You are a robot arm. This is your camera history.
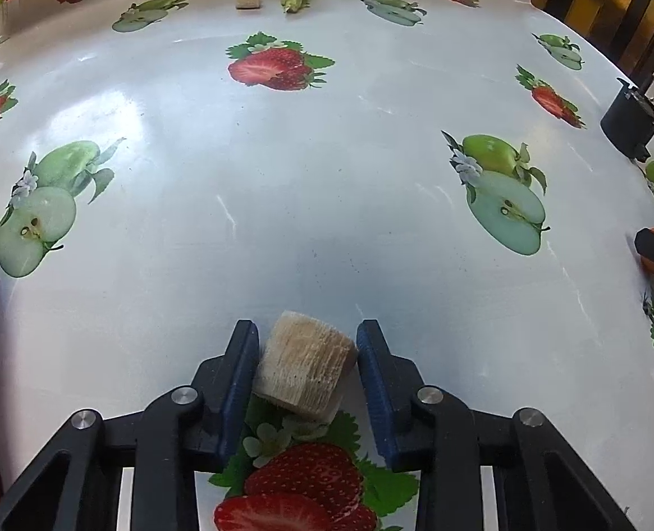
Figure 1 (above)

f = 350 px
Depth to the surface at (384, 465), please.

approx. 11 centimeters

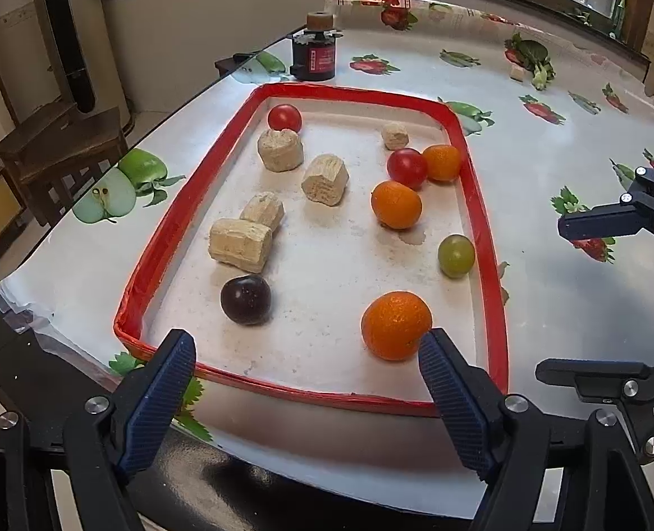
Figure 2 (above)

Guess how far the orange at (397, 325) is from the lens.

approx. 16 centimeters

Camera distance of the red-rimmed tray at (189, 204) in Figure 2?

approx. 23 centimeters

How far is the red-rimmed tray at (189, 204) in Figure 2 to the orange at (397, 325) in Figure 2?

approx. 16 centimeters

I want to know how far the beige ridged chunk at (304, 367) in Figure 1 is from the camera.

approx. 10 centimeters

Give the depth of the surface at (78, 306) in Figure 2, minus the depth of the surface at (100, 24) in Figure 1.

-6 centimeters

